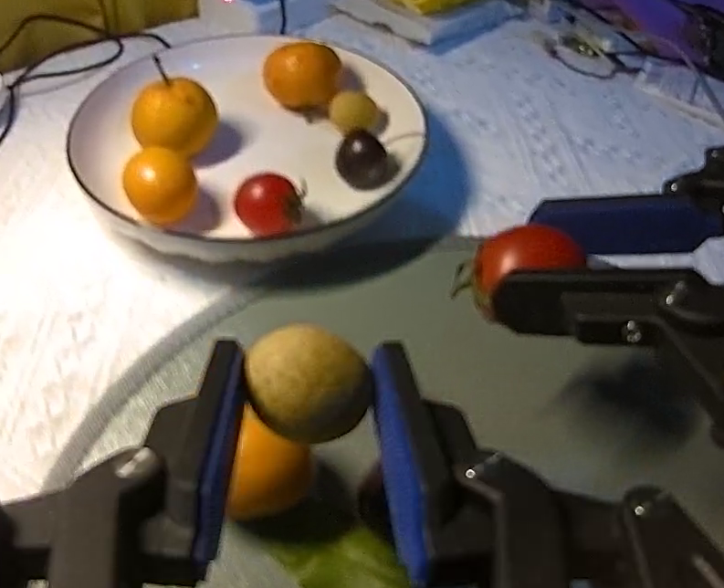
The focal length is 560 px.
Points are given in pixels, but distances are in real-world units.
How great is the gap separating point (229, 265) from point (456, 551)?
0.178 metres

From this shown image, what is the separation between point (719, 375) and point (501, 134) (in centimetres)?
24.4

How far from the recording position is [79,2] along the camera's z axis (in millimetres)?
328

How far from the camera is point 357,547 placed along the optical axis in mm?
157

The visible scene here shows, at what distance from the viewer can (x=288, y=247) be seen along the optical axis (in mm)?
210

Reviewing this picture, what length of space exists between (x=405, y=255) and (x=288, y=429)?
0.142 meters

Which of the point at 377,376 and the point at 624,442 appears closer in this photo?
the point at 377,376

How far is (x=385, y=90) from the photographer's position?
29.1cm

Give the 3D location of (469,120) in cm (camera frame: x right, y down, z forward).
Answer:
(6.5, -10.1, 31.6)

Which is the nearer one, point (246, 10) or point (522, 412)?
point (522, 412)

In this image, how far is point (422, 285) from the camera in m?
0.231

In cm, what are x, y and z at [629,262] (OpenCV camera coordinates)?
(12.9, -1.2, 24.7)

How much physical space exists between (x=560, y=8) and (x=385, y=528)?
0.436 m

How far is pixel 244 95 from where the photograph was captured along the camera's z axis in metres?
0.298

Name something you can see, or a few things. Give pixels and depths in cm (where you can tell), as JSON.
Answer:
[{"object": "white plate", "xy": [242, 146], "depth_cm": 27.2}, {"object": "dark round tray", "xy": [697, 530]}, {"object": "green leaf", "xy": [355, 572], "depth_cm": 15.1}, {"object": "orange fruit", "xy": [267, 477], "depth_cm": 14.6}, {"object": "small tan fruit", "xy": [355, 110], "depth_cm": 27.3}, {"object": "small red tomato", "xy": [267, 203], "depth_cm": 21.8}]

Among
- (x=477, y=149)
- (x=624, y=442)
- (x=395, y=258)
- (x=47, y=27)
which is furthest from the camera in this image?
(x=47, y=27)

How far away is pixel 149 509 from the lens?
0.075 meters

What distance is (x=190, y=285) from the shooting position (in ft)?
0.724
